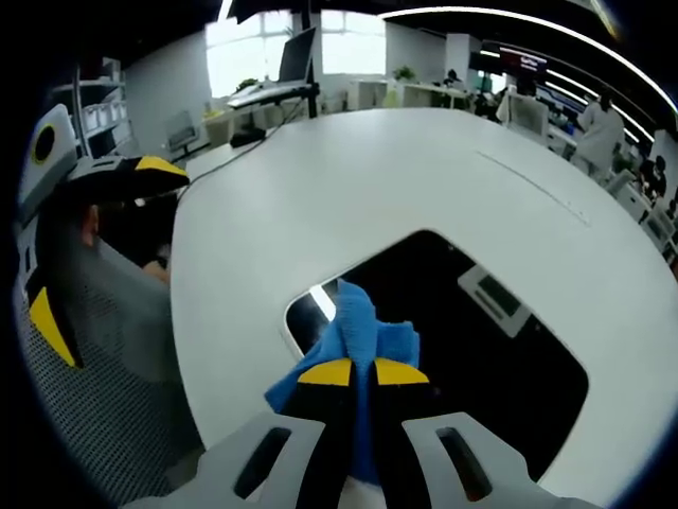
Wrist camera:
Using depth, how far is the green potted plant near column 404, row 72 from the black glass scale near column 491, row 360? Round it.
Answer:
473cm.
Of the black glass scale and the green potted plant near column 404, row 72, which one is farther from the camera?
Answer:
The green potted plant.
